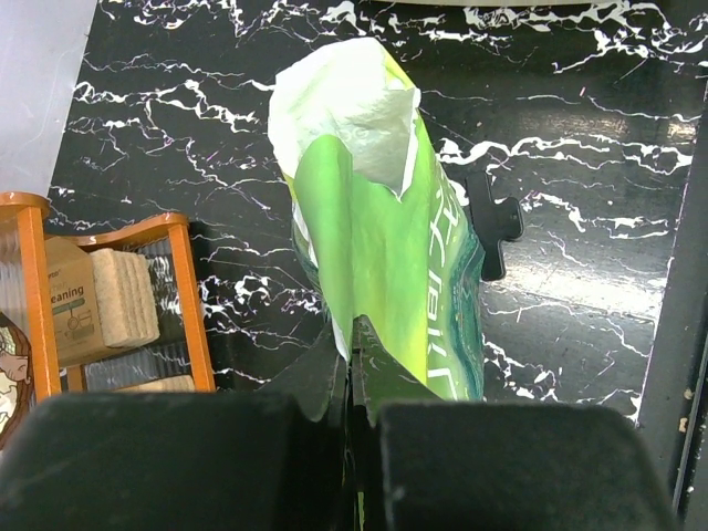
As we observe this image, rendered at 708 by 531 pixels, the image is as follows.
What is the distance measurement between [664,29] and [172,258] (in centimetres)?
53.3

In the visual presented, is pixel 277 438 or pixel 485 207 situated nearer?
pixel 277 438

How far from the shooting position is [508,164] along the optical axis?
1.309 feet

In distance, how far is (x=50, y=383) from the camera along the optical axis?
0.33 metres

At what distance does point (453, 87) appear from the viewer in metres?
0.42

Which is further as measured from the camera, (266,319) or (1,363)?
(266,319)

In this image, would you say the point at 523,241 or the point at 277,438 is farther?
the point at 523,241

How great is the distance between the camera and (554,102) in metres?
0.39

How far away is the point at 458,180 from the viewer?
410 mm

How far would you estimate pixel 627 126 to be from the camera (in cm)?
37.4

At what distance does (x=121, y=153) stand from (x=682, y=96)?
0.59 m

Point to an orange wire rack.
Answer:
[183, 299]

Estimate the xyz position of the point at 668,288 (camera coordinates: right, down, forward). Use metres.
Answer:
(0.261, 0.016, 0.356)

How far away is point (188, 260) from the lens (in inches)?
18.21

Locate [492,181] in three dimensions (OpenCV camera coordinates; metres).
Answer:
(0.128, -0.082, 0.401)

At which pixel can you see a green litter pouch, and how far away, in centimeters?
[387,232], 17.1 centimeters

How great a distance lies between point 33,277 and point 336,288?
0.34 meters

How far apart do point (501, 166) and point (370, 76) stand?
0.25 meters

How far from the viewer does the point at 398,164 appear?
0.607ft
